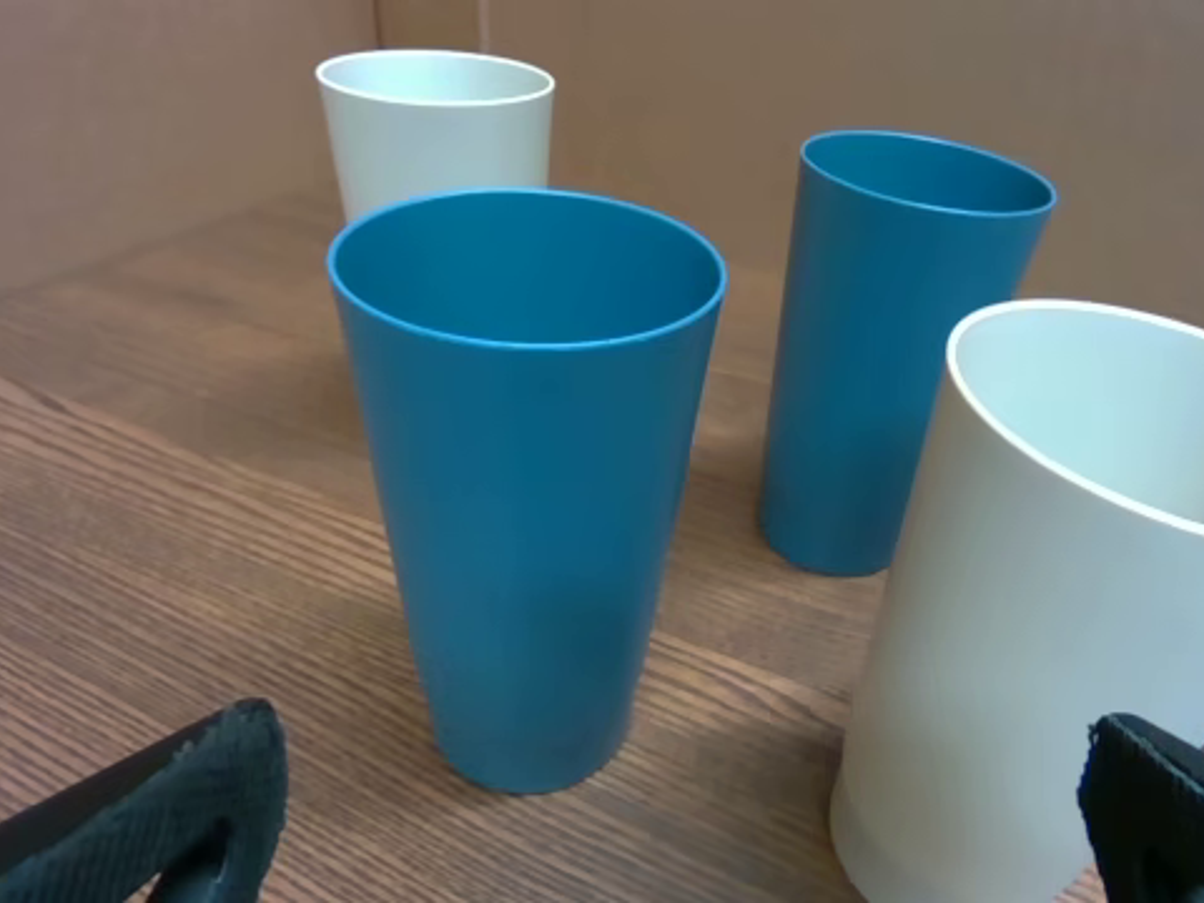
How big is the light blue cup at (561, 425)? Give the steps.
Actual size ≈ 16.3 cm
Endpoints: (510, 191), (626, 720)
Size in the image = √((626 − 510)² + (720 − 191)²) = 542 px
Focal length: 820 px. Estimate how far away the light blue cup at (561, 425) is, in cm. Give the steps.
Distance from the camera = focal length × actual size / size in the image = 820 × 16.3 / 542 = 24.7 cm
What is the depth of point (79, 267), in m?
0.505
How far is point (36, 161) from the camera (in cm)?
46.4
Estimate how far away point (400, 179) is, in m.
0.318
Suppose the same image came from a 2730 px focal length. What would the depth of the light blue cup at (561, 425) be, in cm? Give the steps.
Distance from the camera = focal length × actual size / size in the image = 2730 × 16.3 / 542 = 82.1 cm
